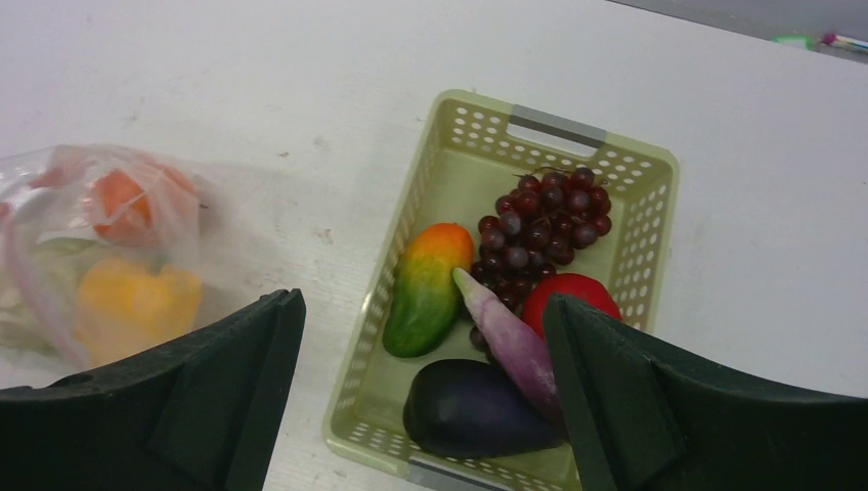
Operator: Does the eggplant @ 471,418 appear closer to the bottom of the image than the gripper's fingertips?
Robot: Yes.
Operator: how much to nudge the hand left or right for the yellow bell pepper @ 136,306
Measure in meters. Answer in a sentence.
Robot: The TCP must translate sideways to align with the yellow bell pepper @ 136,306, by 0.201 meters to the left.
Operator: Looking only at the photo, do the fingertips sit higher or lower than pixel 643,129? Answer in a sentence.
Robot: The fingertips are lower in the photo.
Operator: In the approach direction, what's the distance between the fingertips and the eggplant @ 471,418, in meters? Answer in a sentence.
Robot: In the gripper's forward direction, the gap from the tips to the eggplant @ 471,418 measures 0.027 meters.
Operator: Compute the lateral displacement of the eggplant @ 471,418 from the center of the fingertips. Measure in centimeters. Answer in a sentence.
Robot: Taken left-right from the claw, the eggplant @ 471,418 is located 3.2 centimeters to the right.
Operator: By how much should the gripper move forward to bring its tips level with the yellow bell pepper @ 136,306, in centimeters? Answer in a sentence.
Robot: The along-axis distance from the fingertips to the yellow bell pepper @ 136,306 works out to 8.2 centimeters.
